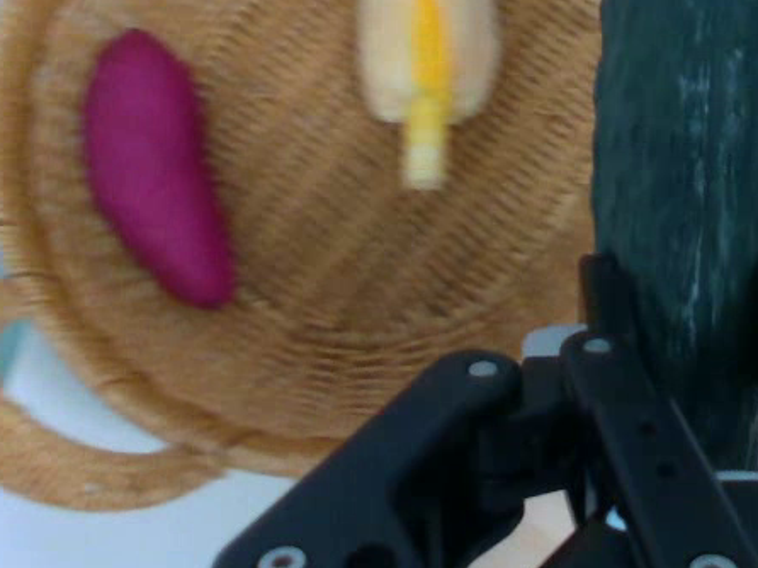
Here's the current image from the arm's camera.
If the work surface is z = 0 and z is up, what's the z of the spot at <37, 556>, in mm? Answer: 0
